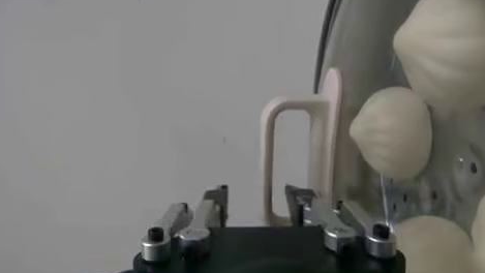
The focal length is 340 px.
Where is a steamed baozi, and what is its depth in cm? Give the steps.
Pixel: (392, 125)
Edges: (366, 102), (426, 163)
Apparent span = √((426 − 366)² + (163 − 102)²) = 86 px
Real span ≈ 6.6 cm
Distance = focal length × real span ÷ apparent span = 340 × 6.6 ÷ 86 = 26.1 cm
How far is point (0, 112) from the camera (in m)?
0.531
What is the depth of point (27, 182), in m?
0.556
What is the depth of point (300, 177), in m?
0.565
